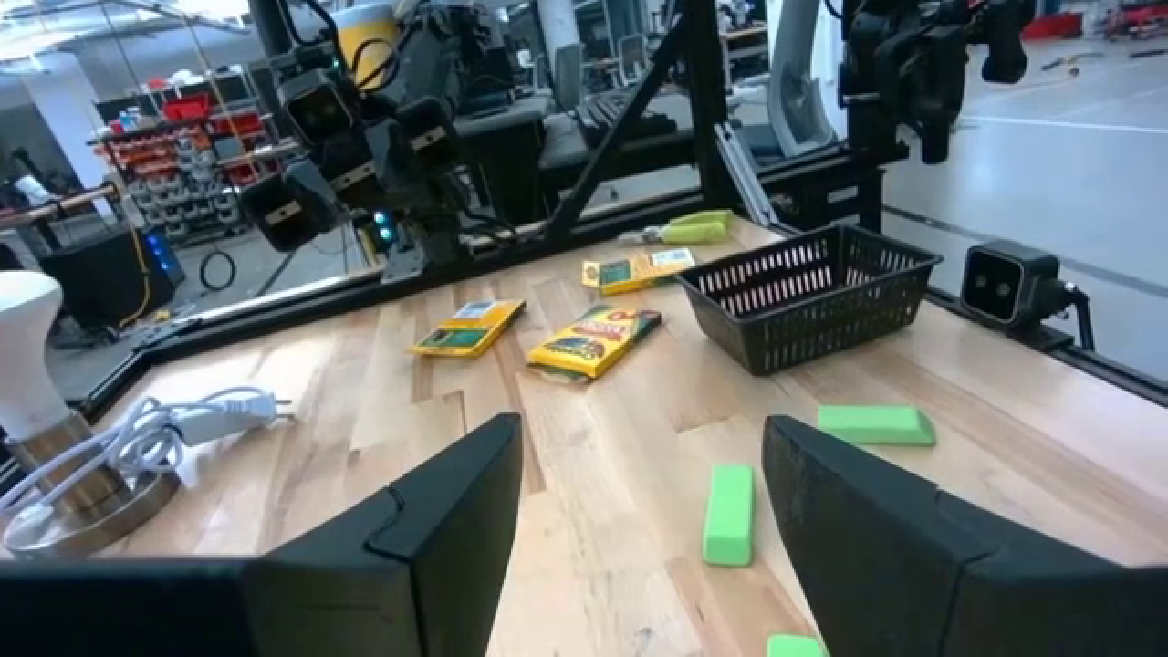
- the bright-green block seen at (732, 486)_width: 1.0 in.
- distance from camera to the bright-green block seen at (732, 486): 14.3 in.
